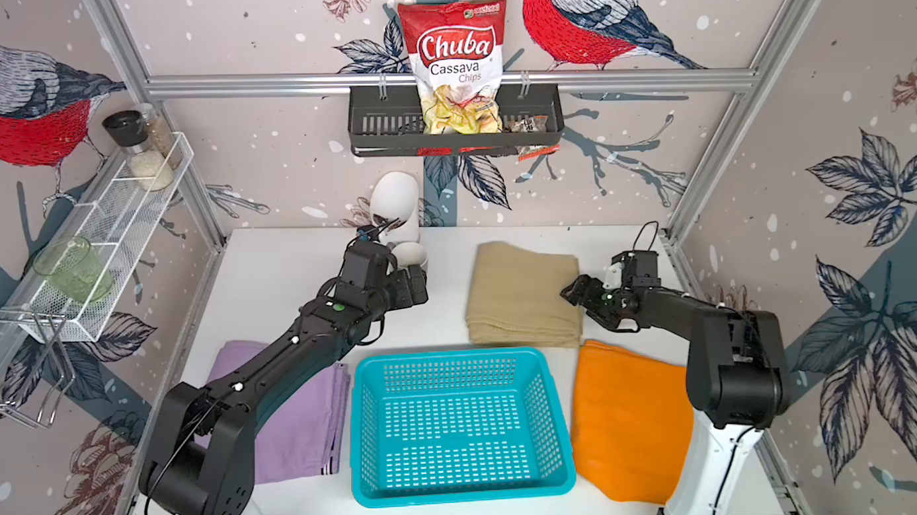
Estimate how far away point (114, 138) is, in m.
0.806
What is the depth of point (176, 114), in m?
1.015
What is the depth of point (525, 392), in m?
0.919
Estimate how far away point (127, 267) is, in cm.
74.9
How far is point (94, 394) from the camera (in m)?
0.834
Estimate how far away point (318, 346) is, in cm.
58.4
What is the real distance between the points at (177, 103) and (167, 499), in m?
0.820
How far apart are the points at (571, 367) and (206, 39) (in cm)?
96.2
